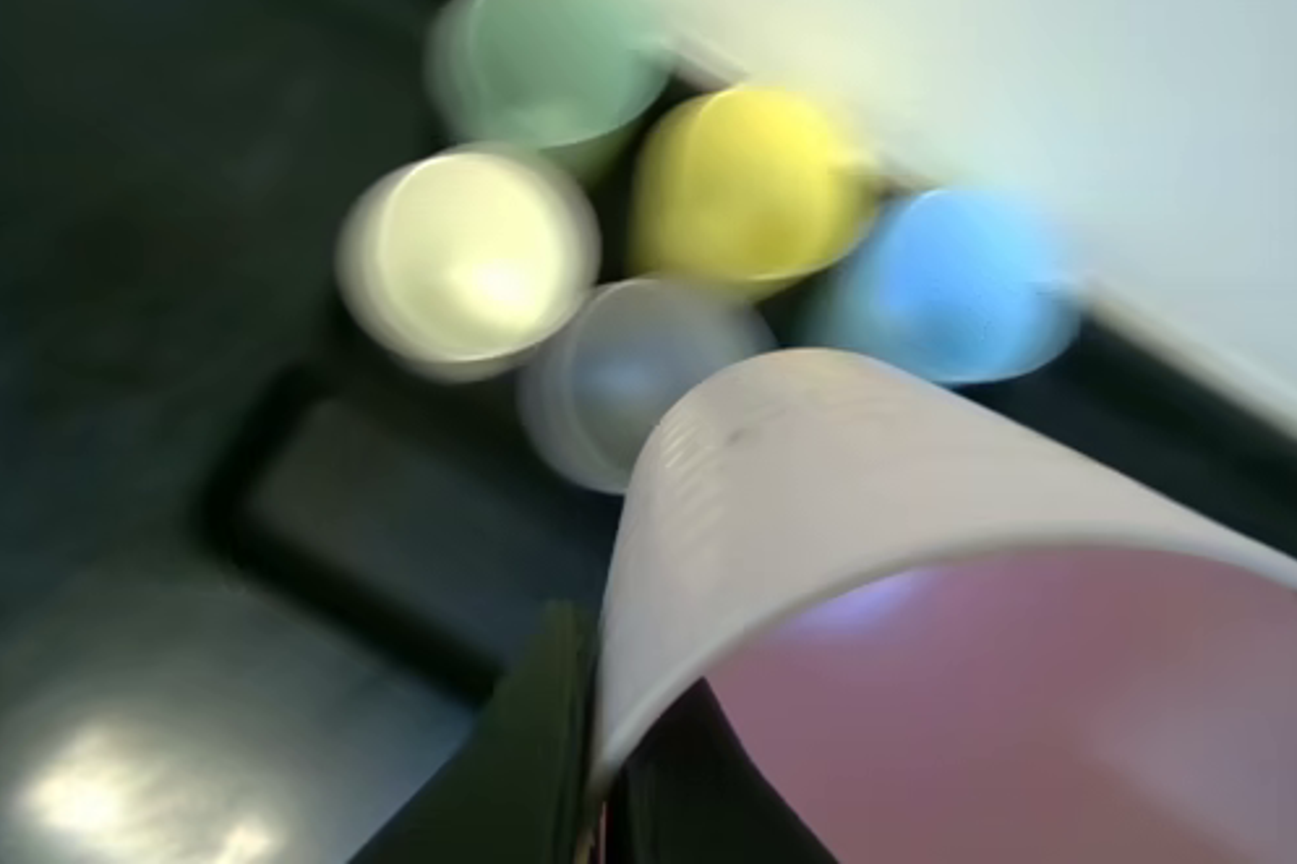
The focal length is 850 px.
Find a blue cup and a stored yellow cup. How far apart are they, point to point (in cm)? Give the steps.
Blue cup: at (948, 277), depth: about 31.9 cm
Stored yellow cup: at (747, 181), depth: about 31.5 cm
Offset across the image: about 8.5 cm
Depth offset = 31.9 - 31.5 = 0.4 cm
Total distance = sqrt(offset across the image^2 + depth offset^2) = sqrt(8.5^2 + 0.4^2) = 8.5 cm
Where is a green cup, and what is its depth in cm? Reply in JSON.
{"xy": [536, 53], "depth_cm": 32.0}
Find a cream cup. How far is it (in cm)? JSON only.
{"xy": [468, 254], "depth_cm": 29.9}
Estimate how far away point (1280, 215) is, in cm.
28.1
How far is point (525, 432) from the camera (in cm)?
36.3
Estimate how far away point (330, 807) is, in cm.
32.3
